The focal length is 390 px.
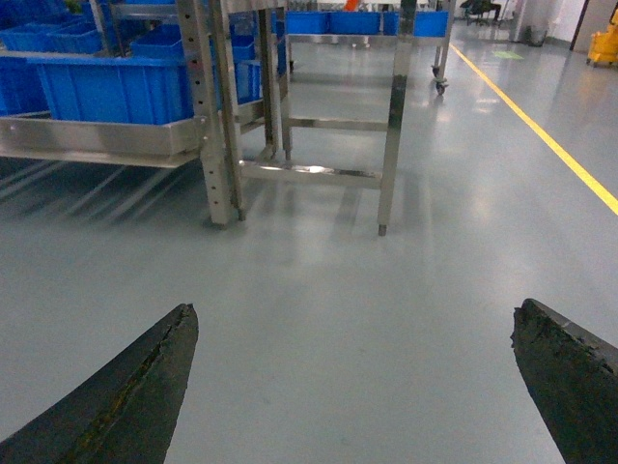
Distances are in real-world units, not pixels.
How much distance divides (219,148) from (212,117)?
91mm

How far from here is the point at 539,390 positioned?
9.5 cm

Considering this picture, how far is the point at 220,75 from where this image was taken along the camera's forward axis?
40.84 inches

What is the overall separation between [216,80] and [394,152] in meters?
0.526

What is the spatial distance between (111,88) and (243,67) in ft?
2.364

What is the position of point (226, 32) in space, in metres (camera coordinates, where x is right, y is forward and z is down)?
(-0.238, 1.007, -0.547)

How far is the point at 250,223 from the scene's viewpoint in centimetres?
128.8

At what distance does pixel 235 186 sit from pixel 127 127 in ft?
1.179

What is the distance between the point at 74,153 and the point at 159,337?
1.135 metres

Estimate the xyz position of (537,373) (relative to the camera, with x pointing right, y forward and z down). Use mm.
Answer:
(53, 94, 32)

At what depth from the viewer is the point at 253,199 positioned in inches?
56.31

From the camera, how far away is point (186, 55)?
3.154ft

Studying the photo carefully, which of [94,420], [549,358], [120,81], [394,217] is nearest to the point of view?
[94,420]

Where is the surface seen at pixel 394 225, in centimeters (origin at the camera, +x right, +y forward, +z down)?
(25.1, 127.3, -5.2)

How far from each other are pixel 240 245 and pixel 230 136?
1.052 feet

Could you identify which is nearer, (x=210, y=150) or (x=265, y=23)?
(x=210, y=150)

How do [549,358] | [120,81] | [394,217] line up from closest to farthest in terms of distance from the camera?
[549,358]
[120,81]
[394,217]

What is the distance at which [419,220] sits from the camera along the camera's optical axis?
130.6 centimetres

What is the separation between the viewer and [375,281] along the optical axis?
103.6 centimetres

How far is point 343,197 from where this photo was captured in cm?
144.9

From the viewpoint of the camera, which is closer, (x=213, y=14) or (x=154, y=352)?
(x=154, y=352)

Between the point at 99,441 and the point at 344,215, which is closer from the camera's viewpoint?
the point at 99,441

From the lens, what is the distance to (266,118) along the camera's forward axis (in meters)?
1.612
